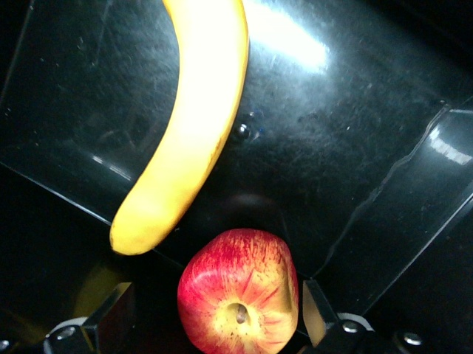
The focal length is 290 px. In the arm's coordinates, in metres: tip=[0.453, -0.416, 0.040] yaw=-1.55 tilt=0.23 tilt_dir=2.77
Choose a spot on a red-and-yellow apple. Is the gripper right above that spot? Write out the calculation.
Red-and-yellow apple: pixel (240, 302)
Where the gripper would land: (220, 288)
Error right in the picture: about 0.013 m
Error up in the picture: about 0.005 m (measured in the arm's xy plane; from this camera angle, the point appears below the landing spot)
Picture right, in the arm's axes = (cos(yaw), sin(yaw)) = (cos(-1.55), sin(-1.55)) = (0.021, -1.000)
Picture up, in the arm's axes = (-sin(yaw), cos(yaw)) = (1.000, 0.021)
Move = error right * picture right + error up * picture up = 0.013 * (0.021, -1.000) + 0.005 * (1.000, 0.021) = (0.005, -0.013) m
New position = tip + move = (0.453, -0.416) + (0.005, -0.013) = (0.458, -0.429) m
Length of the move = sqrt(0.005^2 + (-0.013)^2) = 0.014 m
Lined up (within 0.02 m)? 0.014 < 0.02, so yes
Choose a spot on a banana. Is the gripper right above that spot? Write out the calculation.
Banana: pixel (196, 119)
Where the gripper would land: (220, 288)
Error right in the picture: about -0.009 m
Error up in the picture: about 0.095 m
Picture right, in the arm's axes = (cos(yaw), sin(yaw)) = (cos(-1.55), sin(-1.55)) = (0.021, -1.000)
Picture up, in the arm's axes = (-sin(yaw), cos(yaw)) = (1.000, 0.021)
Move = error right * picture right + error up * picture up = -0.009 * (0.021, -1.000) + 0.095 * (1.000, 0.021) = (0.095, 0.011) m
New position = tip + move = (0.453, -0.416) + (0.095, 0.011) = (0.548, -0.405) m
Length of the move = sqrt(0.095^2 + 0.011^2) = 0.096 m
Lined up (within 0.02 m)? 0.096 >= 0.02, so no
